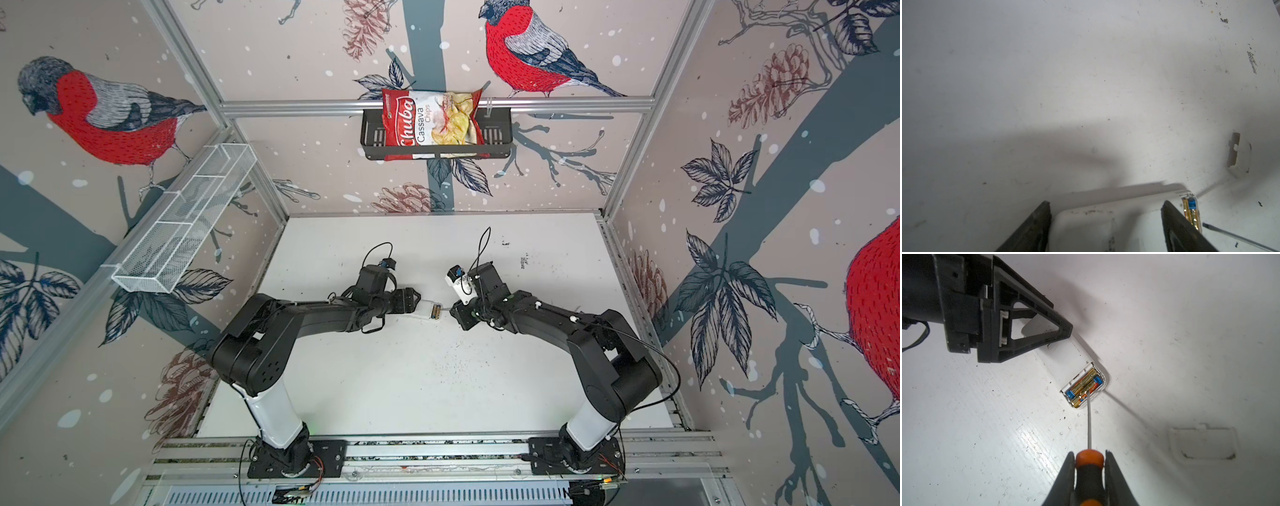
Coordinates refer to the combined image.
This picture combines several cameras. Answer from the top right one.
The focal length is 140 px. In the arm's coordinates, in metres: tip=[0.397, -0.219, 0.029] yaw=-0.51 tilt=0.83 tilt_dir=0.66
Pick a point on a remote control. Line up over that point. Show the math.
Remote control: at (1101, 229)
Spot straight below the gripper: (1101, 207)
Error right in the picture ≈ -0.001 m
Error up in the picture ≈ -0.012 m
Picture right, in the arm's axes = (cos(yaw), sin(yaw)) = (cos(-0.51), sin(-0.51)) = (0.873, -0.488)
Picture up, in the arm's axes = (-sin(yaw), cos(yaw)) = (0.488, 0.873)
Move = error right × picture right + error up × picture up = -0.001 × (0.873, -0.488) + (-0.012) × (0.488, 0.873) = (-0.007, -0.010) m
New position = tip + move = (0.397, -0.219) + (-0.007, -0.010) = (0.390, -0.229) m
Length of the move = √((-0.007)² + (-0.010)²) = 0.012 m
Lined up before moving (within 0.02 m)? 0.012 < 0.02, so yes
